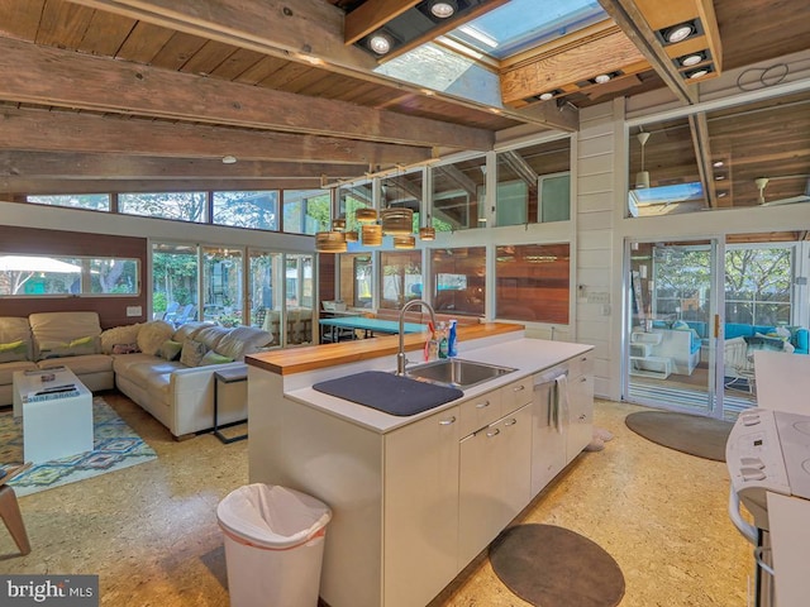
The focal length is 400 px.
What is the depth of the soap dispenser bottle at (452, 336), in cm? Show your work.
Opposite edges: (452, 319), (452, 357)
Actual size ≈ 25.6 cm
Apparent size = 357 − 319 = 38 px
Distance from the camera = focal length × actual size ÷ apparent size = 400 × 25.6 ÷ 38 = 269.5 cm
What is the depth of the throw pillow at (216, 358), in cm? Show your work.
Opposite edges: (200, 362), (233, 359)
Actual size ≈ 34.5 cm
Apparent size = √((233 − 200)² + (362 − 359)²) = 33 px
Distance from the camera = focal length × actual size ÷ apparent size = 400 × 34.5 ÷ 33 = 418.2 cm
